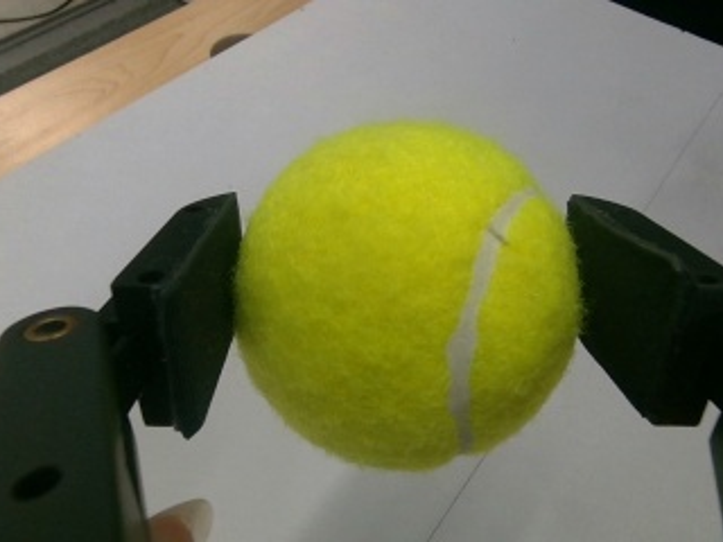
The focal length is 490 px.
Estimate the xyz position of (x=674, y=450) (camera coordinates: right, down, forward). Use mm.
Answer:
(139, 80, 213)

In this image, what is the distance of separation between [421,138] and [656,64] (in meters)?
0.385

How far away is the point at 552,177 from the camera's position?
12.12 inches

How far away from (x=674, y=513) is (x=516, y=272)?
0.605 ft

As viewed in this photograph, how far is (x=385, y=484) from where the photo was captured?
20.0 cm

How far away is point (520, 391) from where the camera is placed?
0.087 meters

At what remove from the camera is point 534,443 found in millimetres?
212

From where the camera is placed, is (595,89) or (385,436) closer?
(385,436)

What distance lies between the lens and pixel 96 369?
0.215ft

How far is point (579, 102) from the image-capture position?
13.85 inches

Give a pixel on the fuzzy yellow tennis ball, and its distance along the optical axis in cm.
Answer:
(405, 296), 8.1 cm

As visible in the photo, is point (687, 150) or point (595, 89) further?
point (595, 89)

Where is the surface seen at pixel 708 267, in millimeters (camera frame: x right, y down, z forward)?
(56, -1, 78)

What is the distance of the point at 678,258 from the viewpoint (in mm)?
79

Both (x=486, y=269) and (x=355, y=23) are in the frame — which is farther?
(x=355, y=23)

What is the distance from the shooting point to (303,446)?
0.207 m

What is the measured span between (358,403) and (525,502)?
0.489 feet
